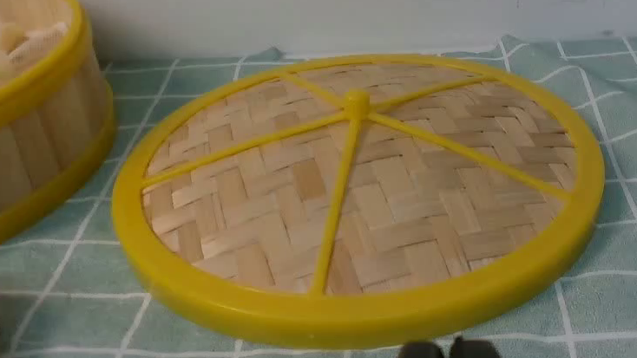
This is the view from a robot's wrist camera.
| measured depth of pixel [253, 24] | 58 centimeters |
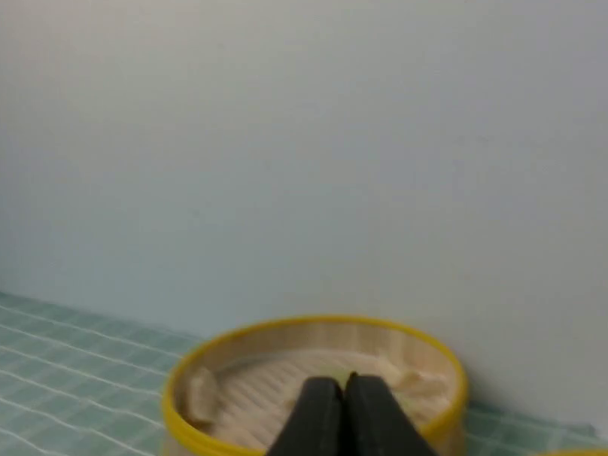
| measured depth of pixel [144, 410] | 70 centimeters |
